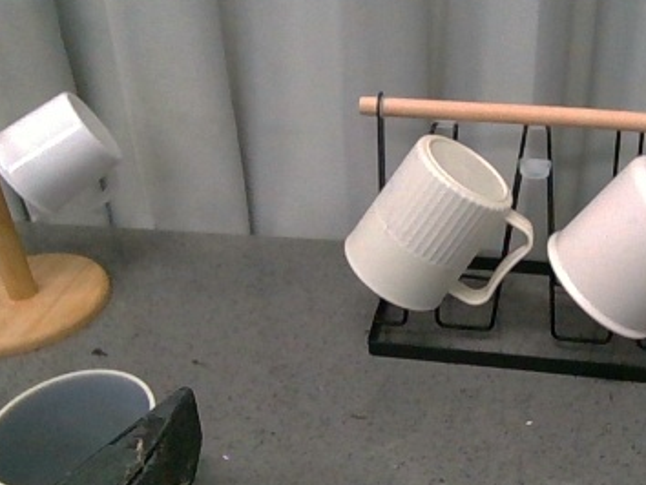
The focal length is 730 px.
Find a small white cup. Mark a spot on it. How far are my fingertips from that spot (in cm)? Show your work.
Where the fingertips would meet: pixel (481, 407), depth ≈ 10.0 cm
Small white cup: pixel (446, 199), depth ≈ 45.5 cm
Forward = object depth - fingertip depth = 45.5 - 10.0 = 35.5 cm
Right of the fingertips ≈ 0.5 cm
Down from the fingertips ≈ -5.0 cm
Total distance = √(forward² + right² + down²) = √(35.5² + 0.5² + (-5.0)²) = 35.9 cm
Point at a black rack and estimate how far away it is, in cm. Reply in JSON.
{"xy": [542, 334], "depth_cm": 56.7}
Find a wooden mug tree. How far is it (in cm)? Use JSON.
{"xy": [24, 303], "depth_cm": 58.8}
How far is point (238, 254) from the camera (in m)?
0.675
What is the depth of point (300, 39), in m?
0.602
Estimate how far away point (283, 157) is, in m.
0.670
